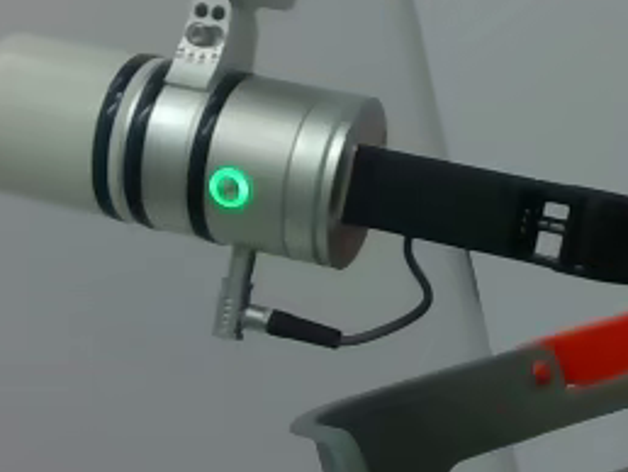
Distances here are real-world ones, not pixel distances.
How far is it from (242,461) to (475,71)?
28.1cm

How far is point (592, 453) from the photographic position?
0.91 metres

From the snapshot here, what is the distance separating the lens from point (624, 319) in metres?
0.65

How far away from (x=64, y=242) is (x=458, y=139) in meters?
0.26

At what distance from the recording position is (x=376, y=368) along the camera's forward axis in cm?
94.1

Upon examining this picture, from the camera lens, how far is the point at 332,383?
3.045 feet

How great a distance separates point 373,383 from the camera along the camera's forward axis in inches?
37.04

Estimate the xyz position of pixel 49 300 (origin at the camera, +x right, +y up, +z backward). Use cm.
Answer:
(-15.5, -3.8, -86.5)

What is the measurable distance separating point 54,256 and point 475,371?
0.34 meters

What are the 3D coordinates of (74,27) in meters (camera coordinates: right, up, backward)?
(-0.142, 0.124, -0.874)

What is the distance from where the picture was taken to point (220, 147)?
0.49 meters

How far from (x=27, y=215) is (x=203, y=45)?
1.239 feet

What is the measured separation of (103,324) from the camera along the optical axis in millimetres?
876

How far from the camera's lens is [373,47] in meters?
0.94

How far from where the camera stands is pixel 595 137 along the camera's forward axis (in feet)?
2.70

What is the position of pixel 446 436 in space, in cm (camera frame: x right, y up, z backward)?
(5.5, -8.3, -60.9)
